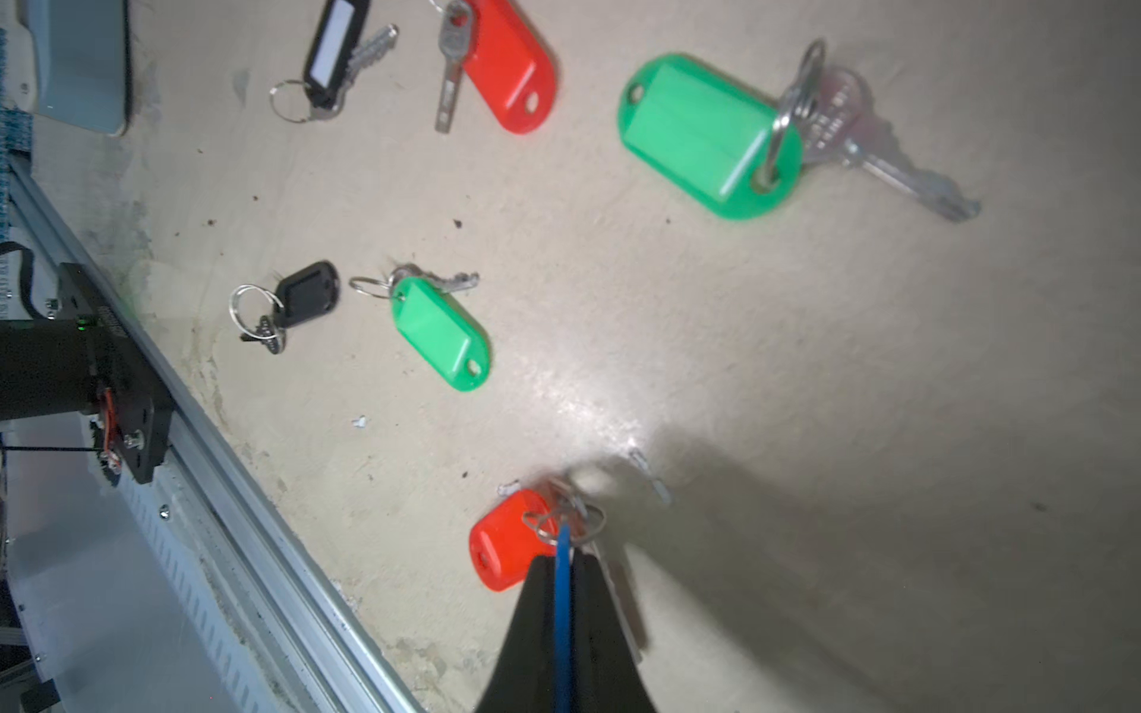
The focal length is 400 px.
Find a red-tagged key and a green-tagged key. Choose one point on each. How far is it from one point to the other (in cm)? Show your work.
Red-tagged key: at (508, 68), depth: about 11.9 cm
Green-tagged key: at (719, 142), depth: about 9.1 cm
Gap in the image plane: about 6.2 cm
Depth gap = 11.9 - 9.1 = 2.8 cm
Straight-line distance = sqrt(gap in the image plane^2 + depth gap^2) = sqrt(6.2^2 + 2.8^2) = 6.8 cm
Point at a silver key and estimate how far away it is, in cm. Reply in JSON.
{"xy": [845, 135], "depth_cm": 8.4}
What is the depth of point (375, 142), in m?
0.154
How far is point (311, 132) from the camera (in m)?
0.174
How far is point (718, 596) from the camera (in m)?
0.105
